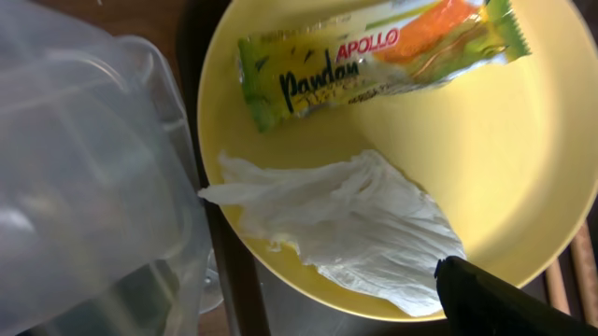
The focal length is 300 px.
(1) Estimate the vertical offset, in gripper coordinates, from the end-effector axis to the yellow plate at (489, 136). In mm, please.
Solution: The TCP, moving up or down in gripper coordinates to center on the yellow plate at (489, 136), needs to go 20 mm up.
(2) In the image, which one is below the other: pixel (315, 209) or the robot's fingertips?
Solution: In the image, the robot's fingertips are below pixel (315, 209).
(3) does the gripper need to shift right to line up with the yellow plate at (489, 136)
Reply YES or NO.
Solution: YES
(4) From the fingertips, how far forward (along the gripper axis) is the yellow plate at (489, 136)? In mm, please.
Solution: The axial distance from the jaws to the yellow plate at (489, 136) is 72 mm.
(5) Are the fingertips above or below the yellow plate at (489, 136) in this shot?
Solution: The fingertips appear below the yellow plate at (489, 136) in the shot.
